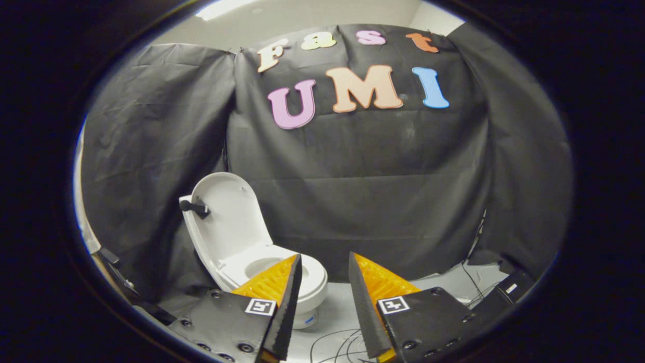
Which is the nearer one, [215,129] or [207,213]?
[207,213]

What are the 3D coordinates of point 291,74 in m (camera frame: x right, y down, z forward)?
(-0.182, -0.714, 0.794)

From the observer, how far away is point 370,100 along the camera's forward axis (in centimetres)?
69.5

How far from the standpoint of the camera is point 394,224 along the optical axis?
73.3cm

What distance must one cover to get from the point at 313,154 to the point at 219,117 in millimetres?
697

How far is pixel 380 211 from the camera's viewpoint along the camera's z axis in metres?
0.754

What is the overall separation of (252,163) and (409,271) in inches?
44.37

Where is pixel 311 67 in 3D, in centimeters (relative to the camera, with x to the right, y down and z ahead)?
(-6.6, -73.3, 74.6)

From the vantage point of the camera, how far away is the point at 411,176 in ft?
2.301

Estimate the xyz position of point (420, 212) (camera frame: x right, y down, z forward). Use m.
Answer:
(0.459, 0.163, 0.692)

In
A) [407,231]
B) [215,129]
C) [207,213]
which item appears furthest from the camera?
[215,129]

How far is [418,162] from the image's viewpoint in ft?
2.244

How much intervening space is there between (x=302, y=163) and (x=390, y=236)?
1.987 feet

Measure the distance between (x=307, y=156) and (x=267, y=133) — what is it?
301 millimetres

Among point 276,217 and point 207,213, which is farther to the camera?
point 276,217

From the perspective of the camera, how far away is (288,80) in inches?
31.91

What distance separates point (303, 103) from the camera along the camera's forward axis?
808 mm

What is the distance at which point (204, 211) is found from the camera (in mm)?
518

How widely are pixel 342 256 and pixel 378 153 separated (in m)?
0.627

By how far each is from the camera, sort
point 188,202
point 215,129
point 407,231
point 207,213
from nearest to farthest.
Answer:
1. point 188,202
2. point 207,213
3. point 407,231
4. point 215,129

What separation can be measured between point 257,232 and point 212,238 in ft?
0.786

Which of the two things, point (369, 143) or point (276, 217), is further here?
point (276, 217)

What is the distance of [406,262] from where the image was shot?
0.703 meters
